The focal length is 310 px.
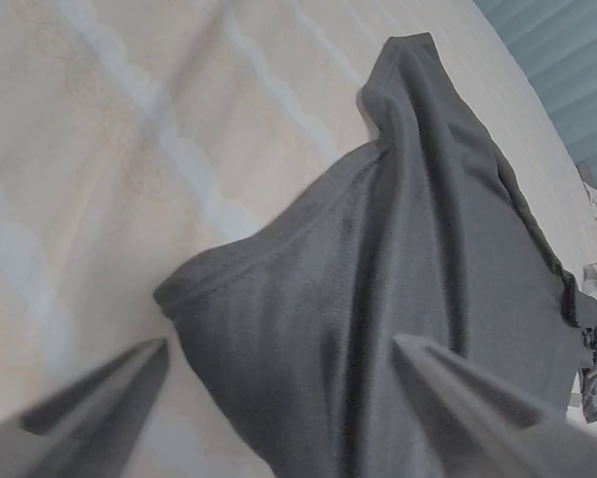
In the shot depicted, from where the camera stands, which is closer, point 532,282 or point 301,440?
point 301,440

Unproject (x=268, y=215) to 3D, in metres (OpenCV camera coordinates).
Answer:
(-0.013, -0.010, 0.133)

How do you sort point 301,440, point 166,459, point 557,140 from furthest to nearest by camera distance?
point 557,140 > point 301,440 > point 166,459

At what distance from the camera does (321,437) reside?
118mm

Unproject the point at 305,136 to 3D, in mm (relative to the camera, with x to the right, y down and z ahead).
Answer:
(4, -53, 156)

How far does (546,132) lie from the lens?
2.429ft

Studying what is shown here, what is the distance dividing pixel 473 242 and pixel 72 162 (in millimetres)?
266

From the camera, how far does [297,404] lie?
0.12 m

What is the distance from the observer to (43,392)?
2.90 inches

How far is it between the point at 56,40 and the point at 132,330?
120 millimetres

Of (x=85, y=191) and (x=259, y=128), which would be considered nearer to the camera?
(x=85, y=191)

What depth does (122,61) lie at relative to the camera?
10.5 cm

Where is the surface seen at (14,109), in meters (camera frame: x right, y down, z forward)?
(-0.103, -0.043, 0.079)

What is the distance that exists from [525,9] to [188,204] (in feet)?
5.35

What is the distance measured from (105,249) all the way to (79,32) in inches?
3.77

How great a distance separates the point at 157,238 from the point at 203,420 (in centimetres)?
6.6

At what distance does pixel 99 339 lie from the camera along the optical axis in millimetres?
86

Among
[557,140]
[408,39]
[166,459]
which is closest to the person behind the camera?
[166,459]

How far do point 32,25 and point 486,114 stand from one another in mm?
484

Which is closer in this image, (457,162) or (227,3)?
(227,3)

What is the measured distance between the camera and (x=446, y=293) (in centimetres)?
19.4

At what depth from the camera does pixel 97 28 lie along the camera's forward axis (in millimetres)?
100

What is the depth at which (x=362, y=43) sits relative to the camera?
22.0 cm
